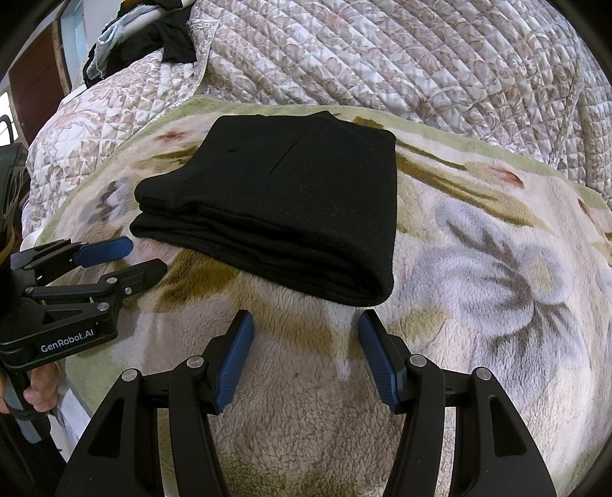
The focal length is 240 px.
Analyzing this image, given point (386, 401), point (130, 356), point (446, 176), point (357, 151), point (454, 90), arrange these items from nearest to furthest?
point (386, 401)
point (130, 356)
point (357, 151)
point (446, 176)
point (454, 90)

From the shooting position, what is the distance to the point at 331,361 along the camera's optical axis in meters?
0.105

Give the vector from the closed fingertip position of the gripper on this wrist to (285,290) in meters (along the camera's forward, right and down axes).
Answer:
(0.002, -0.012, -0.017)

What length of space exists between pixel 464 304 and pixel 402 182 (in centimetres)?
12.7

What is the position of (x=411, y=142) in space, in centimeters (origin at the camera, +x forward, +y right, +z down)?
(25.4, 13.7, -14.6)

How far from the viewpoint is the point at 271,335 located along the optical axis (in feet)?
0.378

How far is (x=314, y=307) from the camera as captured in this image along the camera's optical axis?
4.90 inches

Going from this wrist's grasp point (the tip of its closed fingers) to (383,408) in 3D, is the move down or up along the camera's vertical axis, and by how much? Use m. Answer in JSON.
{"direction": "down", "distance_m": 0.033}

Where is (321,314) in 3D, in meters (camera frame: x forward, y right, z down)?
(0.121, 0.009, 0.031)

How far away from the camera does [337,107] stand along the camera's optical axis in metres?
0.328

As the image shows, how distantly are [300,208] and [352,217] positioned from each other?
0.028 m

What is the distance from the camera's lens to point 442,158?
0.761ft

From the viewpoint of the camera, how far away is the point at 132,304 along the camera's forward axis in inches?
4.92

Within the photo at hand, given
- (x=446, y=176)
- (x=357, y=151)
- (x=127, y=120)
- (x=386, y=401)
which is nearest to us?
(x=386, y=401)

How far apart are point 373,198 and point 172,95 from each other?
20.07 inches

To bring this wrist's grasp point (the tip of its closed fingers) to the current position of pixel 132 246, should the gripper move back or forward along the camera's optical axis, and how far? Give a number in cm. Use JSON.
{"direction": "forward", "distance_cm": 3.6}

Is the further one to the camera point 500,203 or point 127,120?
point 127,120

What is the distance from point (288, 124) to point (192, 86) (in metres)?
0.392

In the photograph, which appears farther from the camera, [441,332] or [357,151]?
[357,151]

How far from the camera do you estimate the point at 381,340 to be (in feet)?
0.288

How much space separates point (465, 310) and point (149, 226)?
23.3 centimetres

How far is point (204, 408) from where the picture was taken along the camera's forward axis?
0.057m

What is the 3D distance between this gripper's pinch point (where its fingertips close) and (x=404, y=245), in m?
0.082

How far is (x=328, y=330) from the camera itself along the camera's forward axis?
11.5 centimetres

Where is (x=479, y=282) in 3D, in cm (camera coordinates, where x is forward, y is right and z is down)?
(12.4, 11.6, 1.7)

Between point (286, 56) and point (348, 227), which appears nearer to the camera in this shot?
point (348, 227)
